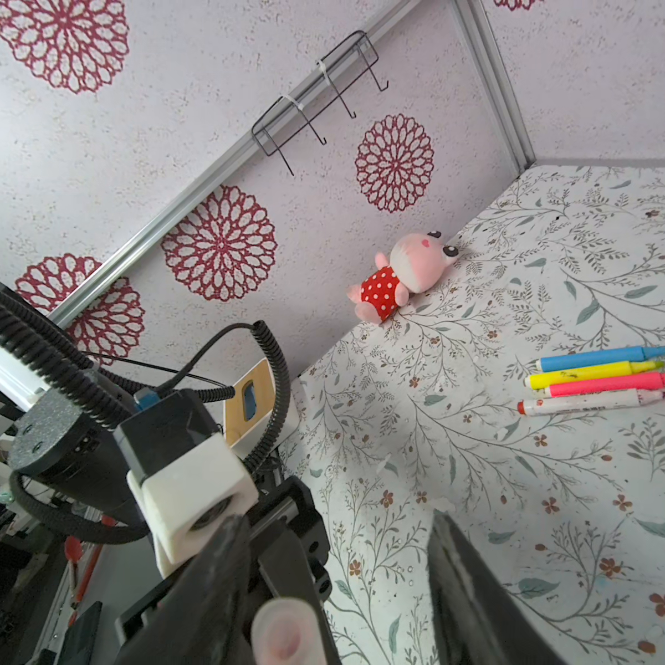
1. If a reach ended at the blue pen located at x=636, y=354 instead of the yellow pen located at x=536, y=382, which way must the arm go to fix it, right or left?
left
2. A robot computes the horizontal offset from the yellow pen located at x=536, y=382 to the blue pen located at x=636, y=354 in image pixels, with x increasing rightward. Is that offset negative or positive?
positive
